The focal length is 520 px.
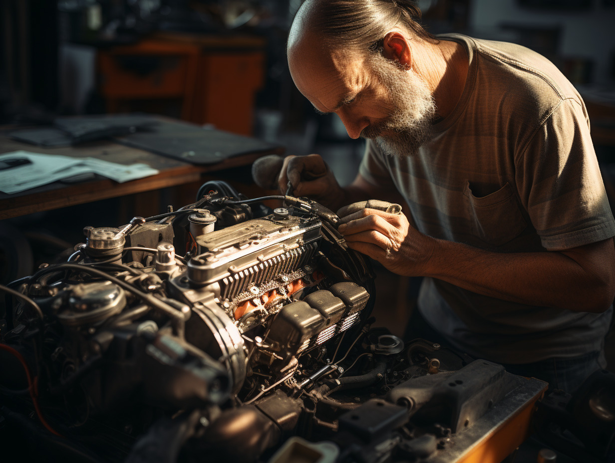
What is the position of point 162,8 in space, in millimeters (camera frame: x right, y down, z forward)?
(-1283, -1979, 4660)

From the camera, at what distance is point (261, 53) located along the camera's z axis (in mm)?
4477

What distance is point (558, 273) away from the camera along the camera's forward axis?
1.22m

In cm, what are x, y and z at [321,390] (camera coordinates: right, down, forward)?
(3, 33, 110)

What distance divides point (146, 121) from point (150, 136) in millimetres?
270

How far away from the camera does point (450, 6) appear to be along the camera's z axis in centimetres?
584

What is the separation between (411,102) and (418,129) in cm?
11

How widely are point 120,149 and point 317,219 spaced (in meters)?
1.06

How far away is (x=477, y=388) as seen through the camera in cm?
100

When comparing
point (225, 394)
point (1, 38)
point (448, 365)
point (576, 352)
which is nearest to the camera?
point (225, 394)

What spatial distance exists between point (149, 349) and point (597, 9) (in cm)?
770

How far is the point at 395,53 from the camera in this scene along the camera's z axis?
129cm

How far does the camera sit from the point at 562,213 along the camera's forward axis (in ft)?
3.99

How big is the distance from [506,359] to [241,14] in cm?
431

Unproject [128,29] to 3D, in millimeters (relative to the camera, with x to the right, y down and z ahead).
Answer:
(-1226, -1379, 3586)

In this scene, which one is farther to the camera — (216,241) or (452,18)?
(452,18)

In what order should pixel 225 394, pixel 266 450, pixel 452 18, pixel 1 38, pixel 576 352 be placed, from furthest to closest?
pixel 452 18
pixel 1 38
pixel 576 352
pixel 266 450
pixel 225 394

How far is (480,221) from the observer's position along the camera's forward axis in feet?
4.75

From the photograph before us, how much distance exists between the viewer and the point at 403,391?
0.99 meters

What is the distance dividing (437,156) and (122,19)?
3248 millimetres

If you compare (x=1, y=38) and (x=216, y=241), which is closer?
(x=216, y=241)

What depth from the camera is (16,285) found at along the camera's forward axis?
3.70 feet

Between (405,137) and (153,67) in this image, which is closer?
(405,137)
